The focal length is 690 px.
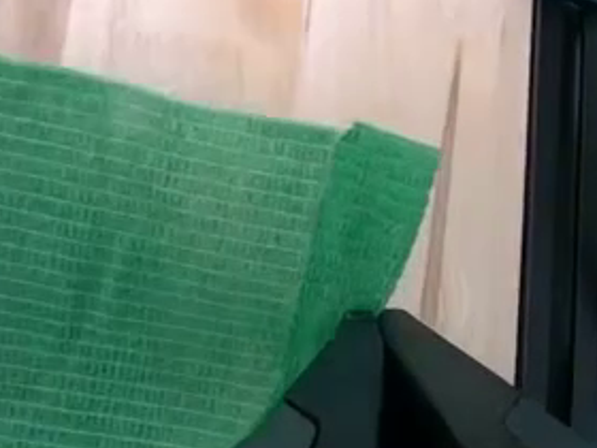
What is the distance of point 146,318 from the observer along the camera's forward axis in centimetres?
11.5

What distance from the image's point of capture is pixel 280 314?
0.122 meters

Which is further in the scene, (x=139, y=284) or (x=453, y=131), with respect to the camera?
(x=453, y=131)

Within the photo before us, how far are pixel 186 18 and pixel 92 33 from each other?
0.058 ft

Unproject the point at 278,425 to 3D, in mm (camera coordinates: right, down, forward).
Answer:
(-2, 19, 67)

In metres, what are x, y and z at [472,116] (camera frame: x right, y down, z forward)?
(0.037, -0.023, 0.147)

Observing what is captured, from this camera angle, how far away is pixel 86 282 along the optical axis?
0.113 meters

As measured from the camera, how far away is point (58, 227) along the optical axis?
11.3cm

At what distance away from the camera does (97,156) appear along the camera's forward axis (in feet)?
0.382

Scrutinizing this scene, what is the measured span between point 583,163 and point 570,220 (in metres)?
0.013

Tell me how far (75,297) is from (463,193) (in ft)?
0.262

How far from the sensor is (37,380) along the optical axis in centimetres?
11.0

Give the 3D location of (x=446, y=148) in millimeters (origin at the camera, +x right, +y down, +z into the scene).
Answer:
(31, -16, 144)

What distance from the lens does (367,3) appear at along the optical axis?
0.469 ft

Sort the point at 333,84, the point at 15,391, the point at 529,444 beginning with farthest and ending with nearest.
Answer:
the point at 333,84, the point at 15,391, the point at 529,444

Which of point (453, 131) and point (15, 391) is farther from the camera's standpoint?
point (453, 131)

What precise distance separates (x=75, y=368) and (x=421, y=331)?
5.6cm

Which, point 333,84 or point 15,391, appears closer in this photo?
point 15,391

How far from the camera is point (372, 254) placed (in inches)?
4.83

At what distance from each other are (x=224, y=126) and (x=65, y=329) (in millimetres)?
44

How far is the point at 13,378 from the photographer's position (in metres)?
0.109

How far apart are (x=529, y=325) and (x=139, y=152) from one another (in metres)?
0.087

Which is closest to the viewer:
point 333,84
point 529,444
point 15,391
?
point 529,444
